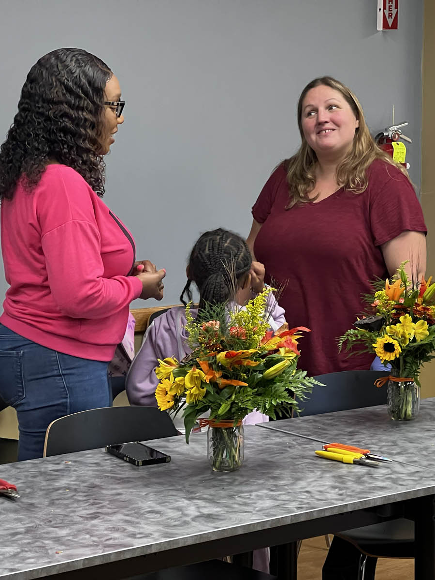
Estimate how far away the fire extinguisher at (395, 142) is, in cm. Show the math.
Edge pixels: (406, 121), (406, 169)
Actual size ~ 25.1 cm
Apparent size = 169 - 121 = 48 px
Focal length ~ 900 px
Distance from the camera = focal length * actual size / apparent size = 900 * 25.1 / 48 = 470.6 cm
